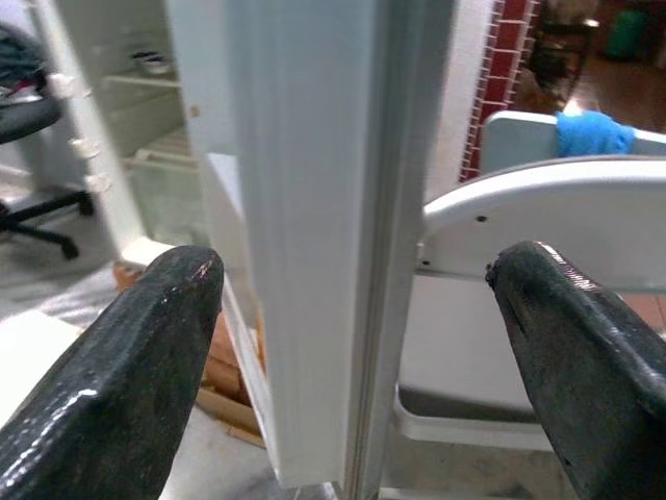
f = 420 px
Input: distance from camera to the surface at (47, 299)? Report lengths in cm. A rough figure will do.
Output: Approximately 124cm.
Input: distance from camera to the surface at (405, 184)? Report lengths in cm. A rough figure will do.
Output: Approximately 28cm.
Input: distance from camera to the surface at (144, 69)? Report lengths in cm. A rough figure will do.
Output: Approximately 86cm.
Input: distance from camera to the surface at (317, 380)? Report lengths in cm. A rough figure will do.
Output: Approximately 42cm.
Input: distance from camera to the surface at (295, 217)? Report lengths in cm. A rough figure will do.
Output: Approximately 30cm.
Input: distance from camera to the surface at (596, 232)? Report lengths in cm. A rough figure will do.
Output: Approximately 30cm.
